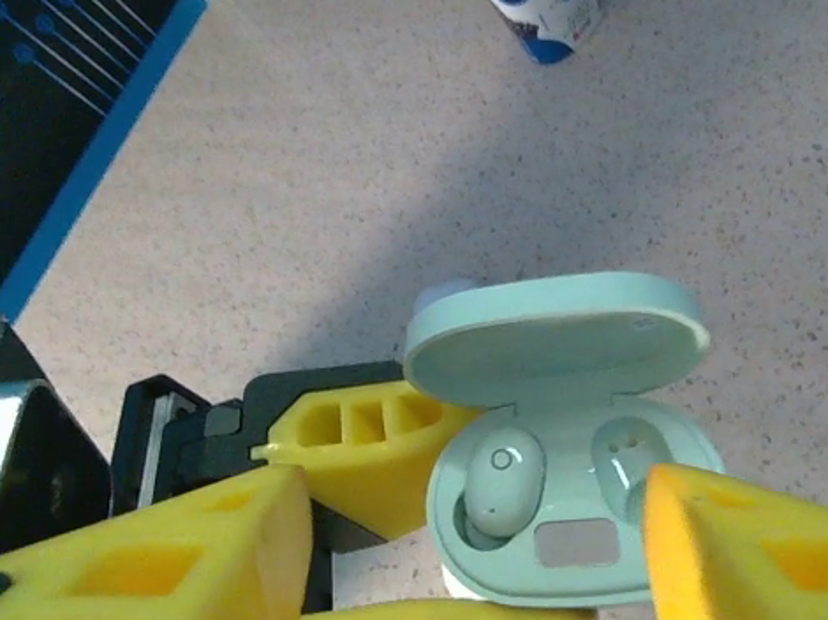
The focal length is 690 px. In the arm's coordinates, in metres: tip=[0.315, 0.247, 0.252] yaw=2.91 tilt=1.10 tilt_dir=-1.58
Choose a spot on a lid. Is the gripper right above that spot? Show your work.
Lid: pixel (591, 335)
Where the gripper would land: (573, 554)
Offset right in the image ≈ 0.009 m
Offset up in the image ≈ 0.038 m
Image right, in the arm's axes = (cos(yaw), sin(yaw)) = (cos(2.91), sin(2.91)) = (-0.973, 0.230)
Image up, in the arm's axes = (-sin(yaw), cos(yaw)) = (-0.230, -0.973)
Move = offset right × image right + offset up × image up = 0.009 × (-0.973, 0.230) + 0.038 × (-0.230, -0.973) = (-0.017, -0.035) m
New position = tip + move = (0.315, 0.247) + (-0.017, -0.035) = (0.298, 0.212) m
Distance to move = √((-0.017)² + (-0.035)²) = 0.039 m
Lined up (within 0.02 m)? 0.039 ≥ 0.02, so no
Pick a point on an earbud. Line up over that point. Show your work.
Earbud: pixel (508, 462)
Where the gripper would land: (573, 554)
Offset right in the image ≈ -0.011 m
Offset up in the image ≈ 0.017 m
Image right, in the arm's axes = (cos(yaw), sin(yaw)) = (cos(2.91), sin(2.91)) = (-0.973, 0.230)
Image up, in the arm's axes = (-sin(yaw), cos(yaw)) = (-0.230, -0.973)
Move = offset right × image right + offset up × image up = -0.011 × (-0.973, 0.230) + 0.017 × (-0.230, -0.973) = (0.007, -0.019) m
New position = tip + move = (0.315, 0.247) + (0.007, -0.019) = (0.322, 0.228) m
Distance to move = √(0.007² + (-0.019)²) = 0.02025 m
Lined up already (within 0.02 m)? 0.02025 ≥ 0.02, so no
